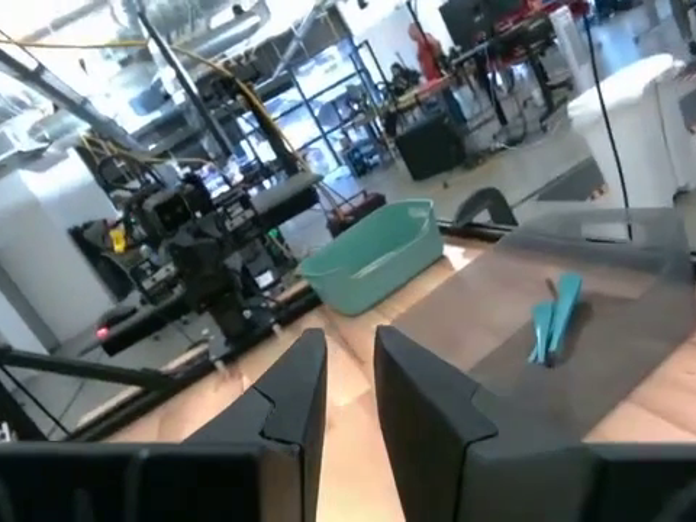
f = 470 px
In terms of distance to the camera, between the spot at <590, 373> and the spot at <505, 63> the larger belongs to the spot at <505, 63>.
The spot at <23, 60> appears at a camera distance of 3.38 m.
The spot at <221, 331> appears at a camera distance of 0.80 m.
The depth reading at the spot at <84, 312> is 4.71 m.
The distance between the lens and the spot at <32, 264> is 4.52 m.
